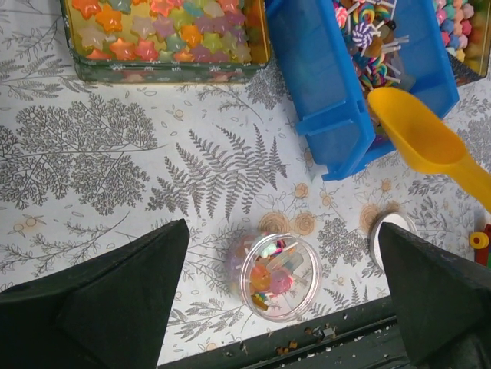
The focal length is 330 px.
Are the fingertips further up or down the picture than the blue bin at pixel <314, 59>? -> down
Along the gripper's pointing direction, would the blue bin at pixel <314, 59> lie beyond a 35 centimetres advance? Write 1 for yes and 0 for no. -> 0
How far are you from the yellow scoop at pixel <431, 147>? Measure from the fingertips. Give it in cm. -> about 25.4 centimetres
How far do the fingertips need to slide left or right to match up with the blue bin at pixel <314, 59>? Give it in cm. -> 3.0 centimetres right
